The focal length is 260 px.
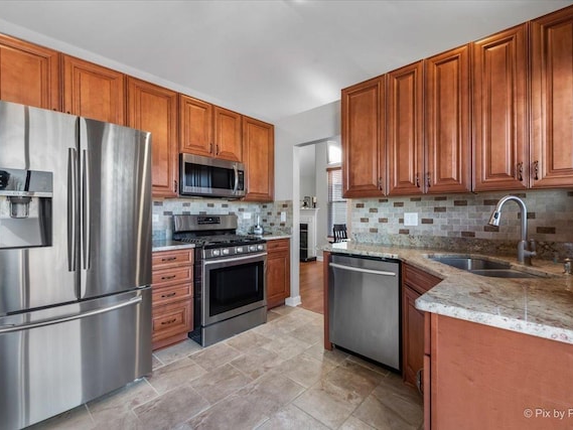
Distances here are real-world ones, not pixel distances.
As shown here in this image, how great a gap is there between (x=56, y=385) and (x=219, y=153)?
2.37 meters

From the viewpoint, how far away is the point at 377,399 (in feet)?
5.54

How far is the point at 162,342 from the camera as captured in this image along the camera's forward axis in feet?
7.85

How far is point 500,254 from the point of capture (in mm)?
1826

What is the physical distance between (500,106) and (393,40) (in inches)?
35.2

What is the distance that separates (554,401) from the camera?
69 centimetres

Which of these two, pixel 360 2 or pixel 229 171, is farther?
pixel 229 171

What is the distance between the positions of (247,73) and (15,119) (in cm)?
172

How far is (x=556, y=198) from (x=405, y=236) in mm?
1029

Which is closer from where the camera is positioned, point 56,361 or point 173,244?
point 56,361

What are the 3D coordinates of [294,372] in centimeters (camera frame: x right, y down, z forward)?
(7, 123, 202)

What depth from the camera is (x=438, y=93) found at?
1878 millimetres

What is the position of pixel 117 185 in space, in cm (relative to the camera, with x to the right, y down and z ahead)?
(-114, -20, 180)

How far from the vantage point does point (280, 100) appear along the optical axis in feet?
9.90

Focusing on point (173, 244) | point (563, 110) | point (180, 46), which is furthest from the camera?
point (173, 244)

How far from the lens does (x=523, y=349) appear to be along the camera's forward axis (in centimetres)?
73

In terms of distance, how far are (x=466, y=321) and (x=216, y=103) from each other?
3.14 m

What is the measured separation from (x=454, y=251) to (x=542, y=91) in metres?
1.16

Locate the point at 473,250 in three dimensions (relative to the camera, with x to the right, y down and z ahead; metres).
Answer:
(1.46, 0.27, 1.96)

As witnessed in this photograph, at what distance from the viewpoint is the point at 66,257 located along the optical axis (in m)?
1.60

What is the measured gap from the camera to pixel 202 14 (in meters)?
1.76

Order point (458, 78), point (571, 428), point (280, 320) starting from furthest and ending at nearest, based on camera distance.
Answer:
point (280, 320) > point (458, 78) > point (571, 428)
